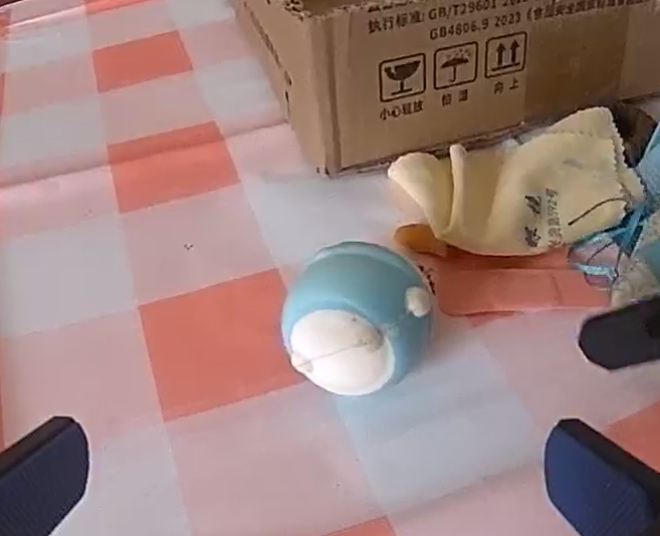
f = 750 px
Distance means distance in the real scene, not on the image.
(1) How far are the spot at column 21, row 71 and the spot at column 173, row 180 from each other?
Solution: Around 16.7 cm.
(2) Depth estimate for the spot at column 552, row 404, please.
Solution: Around 23.5 cm.
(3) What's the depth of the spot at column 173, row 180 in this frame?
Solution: Around 33.2 cm.
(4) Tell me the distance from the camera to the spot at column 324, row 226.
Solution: Around 30.5 cm.
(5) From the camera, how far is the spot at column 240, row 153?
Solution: Around 34.3 cm.
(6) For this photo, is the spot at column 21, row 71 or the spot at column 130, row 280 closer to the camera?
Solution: The spot at column 130, row 280.
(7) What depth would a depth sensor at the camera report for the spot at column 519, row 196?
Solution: Around 28.5 cm.
